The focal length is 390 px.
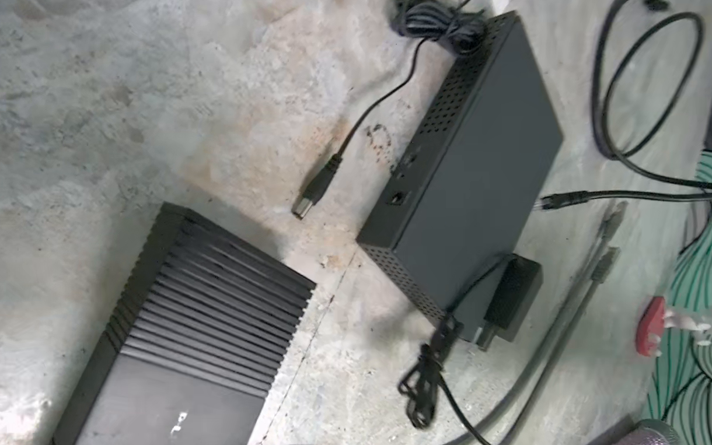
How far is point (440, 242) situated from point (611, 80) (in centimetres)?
29.4

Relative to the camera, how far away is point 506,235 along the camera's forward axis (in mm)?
277

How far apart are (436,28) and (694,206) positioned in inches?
27.72

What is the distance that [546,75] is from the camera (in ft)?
1.13

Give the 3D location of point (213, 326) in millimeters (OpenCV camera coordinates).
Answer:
(-53, 36, 136)

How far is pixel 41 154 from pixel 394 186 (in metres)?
0.17

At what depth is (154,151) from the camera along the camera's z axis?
0.464 ft

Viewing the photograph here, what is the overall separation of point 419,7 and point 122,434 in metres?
0.22

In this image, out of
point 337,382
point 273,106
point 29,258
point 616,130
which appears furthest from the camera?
point 616,130

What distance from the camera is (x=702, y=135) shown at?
666mm

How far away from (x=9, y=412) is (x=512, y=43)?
297mm

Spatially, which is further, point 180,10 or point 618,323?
point 618,323

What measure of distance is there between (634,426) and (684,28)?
49.1 centimetres

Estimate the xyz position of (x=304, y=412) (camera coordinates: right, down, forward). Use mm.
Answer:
(-28, 96, 204)

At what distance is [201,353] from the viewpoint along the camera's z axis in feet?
0.44

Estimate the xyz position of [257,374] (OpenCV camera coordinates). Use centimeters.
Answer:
(-4.0, 5.8, 15.1)

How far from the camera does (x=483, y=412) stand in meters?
0.33

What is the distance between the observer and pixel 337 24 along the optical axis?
7.80 inches

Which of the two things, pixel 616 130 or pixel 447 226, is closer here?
pixel 447 226

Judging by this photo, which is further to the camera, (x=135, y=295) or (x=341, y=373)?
(x=341, y=373)

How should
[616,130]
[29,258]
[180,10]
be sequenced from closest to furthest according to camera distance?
[29,258], [180,10], [616,130]

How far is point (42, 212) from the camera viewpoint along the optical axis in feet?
0.38

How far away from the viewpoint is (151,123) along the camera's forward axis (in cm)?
14.0
